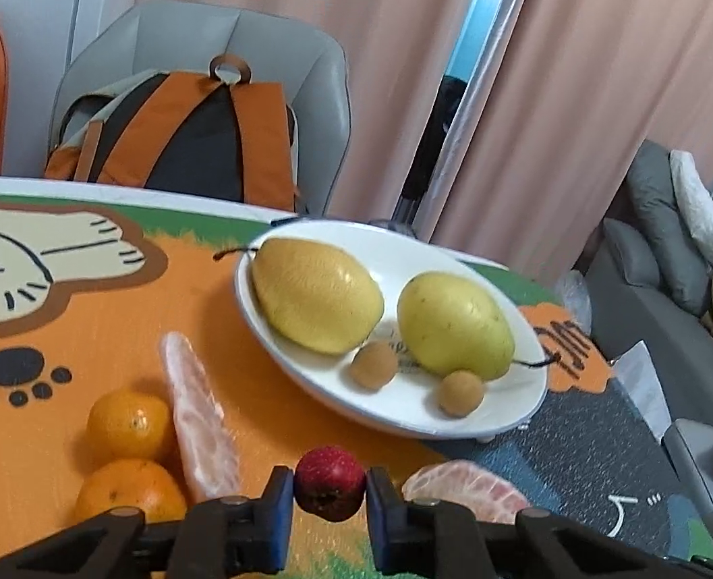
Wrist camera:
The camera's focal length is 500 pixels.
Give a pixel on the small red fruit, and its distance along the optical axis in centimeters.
[328, 484], 12.8 centimetres
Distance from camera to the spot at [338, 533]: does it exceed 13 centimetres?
Yes.
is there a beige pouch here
No.
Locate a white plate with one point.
[498, 413]
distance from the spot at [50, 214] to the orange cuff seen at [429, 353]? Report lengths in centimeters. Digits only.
Not in view.
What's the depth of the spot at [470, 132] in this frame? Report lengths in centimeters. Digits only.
156.7
